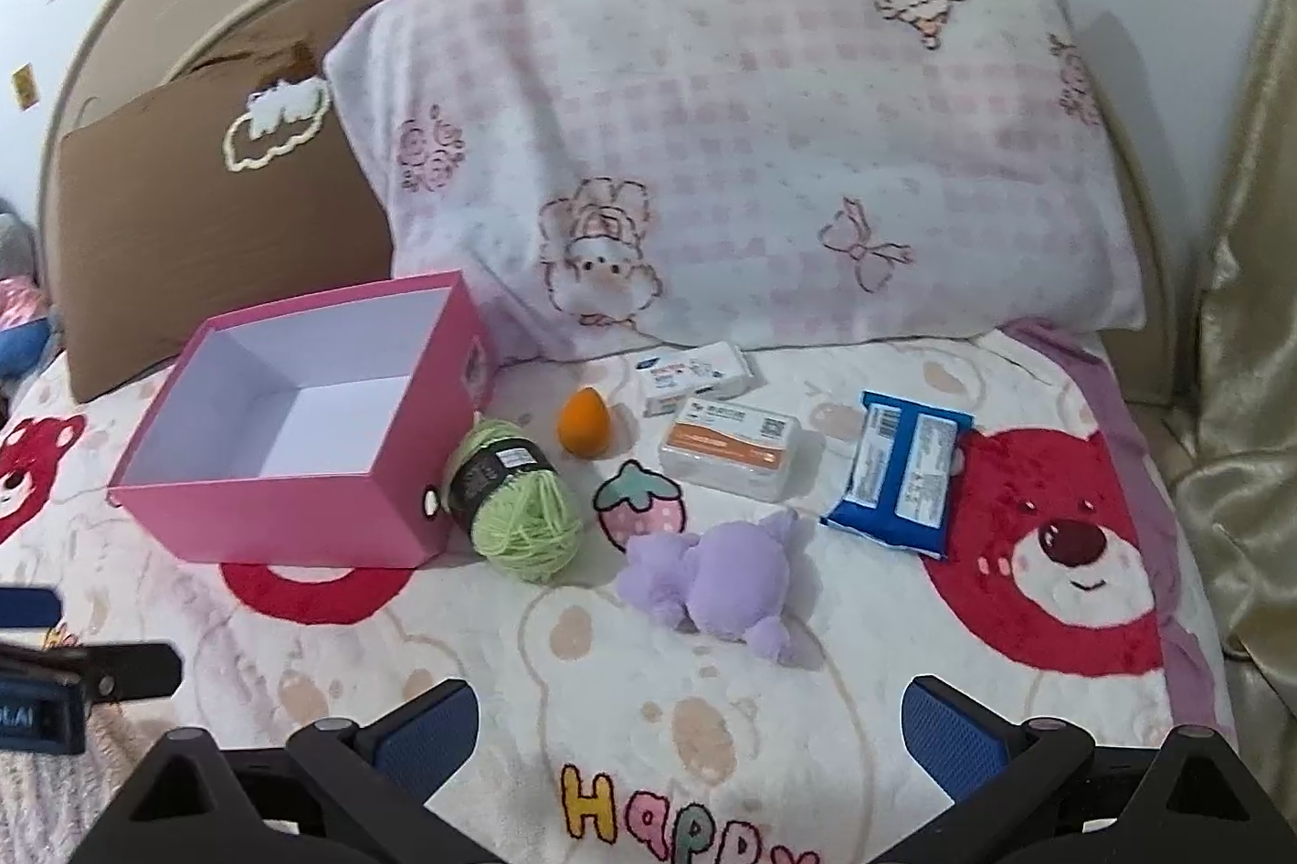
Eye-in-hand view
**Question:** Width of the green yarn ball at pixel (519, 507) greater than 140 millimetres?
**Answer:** No.

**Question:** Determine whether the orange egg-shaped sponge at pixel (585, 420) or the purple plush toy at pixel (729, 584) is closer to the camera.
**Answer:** The purple plush toy.

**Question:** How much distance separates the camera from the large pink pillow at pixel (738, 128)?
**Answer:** Approx. 45.7 centimetres.

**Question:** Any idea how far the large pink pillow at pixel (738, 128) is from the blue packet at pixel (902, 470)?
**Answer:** Approx. 29.1 centimetres.

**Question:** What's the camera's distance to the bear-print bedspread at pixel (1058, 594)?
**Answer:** Approx. 38.3 centimetres.

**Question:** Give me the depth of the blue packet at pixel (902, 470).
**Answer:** Approx. 43.6 centimetres.

